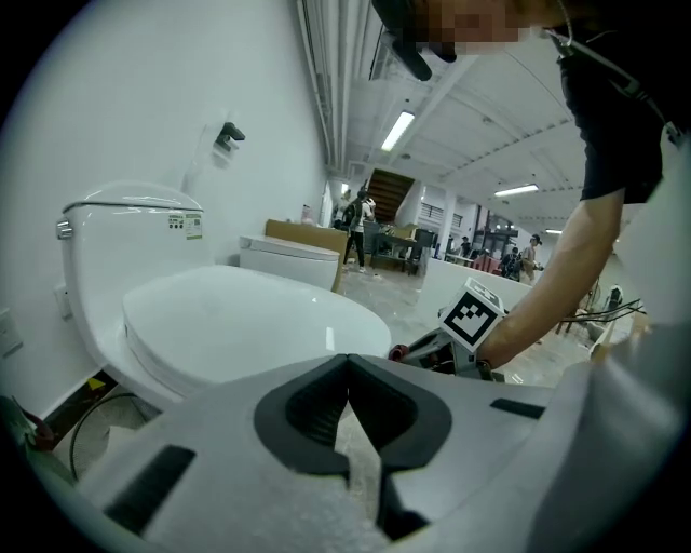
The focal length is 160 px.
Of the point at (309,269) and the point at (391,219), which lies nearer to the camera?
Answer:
The point at (309,269)
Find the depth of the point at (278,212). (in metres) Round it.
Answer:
1.7 meters
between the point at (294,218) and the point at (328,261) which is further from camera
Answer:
The point at (294,218)
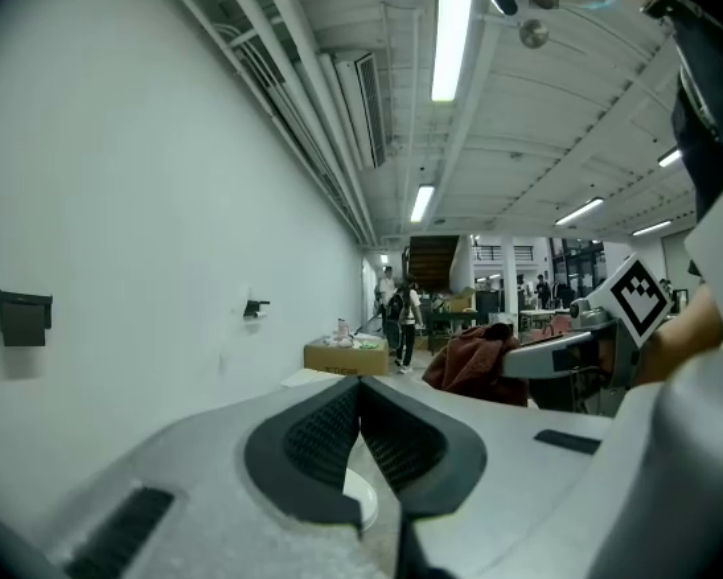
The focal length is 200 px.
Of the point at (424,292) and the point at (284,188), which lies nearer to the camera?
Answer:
The point at (284,188)
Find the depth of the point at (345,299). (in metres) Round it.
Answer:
3.5 meters
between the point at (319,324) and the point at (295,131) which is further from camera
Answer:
The point at (319,324)
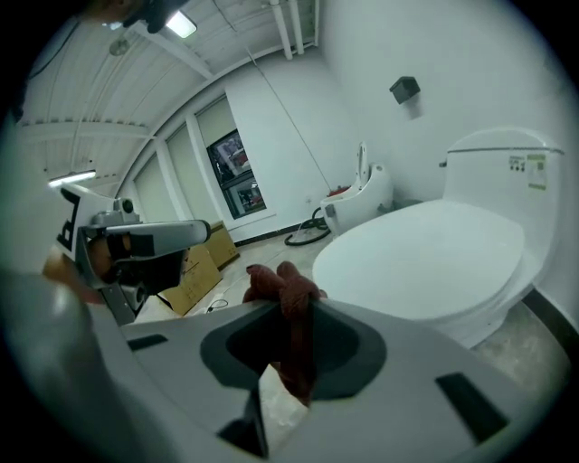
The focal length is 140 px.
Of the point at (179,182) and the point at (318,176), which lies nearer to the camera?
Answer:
The point at (318,176)
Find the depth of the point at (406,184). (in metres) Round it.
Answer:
1.0 meters
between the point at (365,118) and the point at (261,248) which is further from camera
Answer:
The point at (261,248)
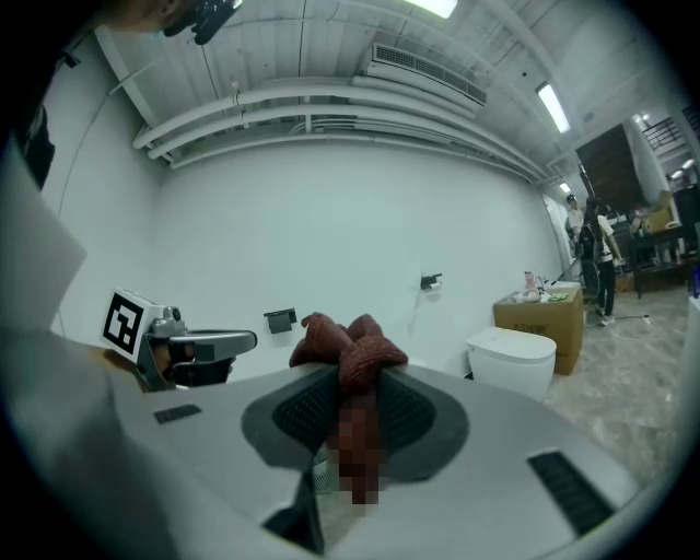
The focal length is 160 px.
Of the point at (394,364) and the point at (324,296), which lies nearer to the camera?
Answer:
The point at (394,364)
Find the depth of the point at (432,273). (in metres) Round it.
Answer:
1.3 meters
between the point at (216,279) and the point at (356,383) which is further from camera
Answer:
The point at (216,279)
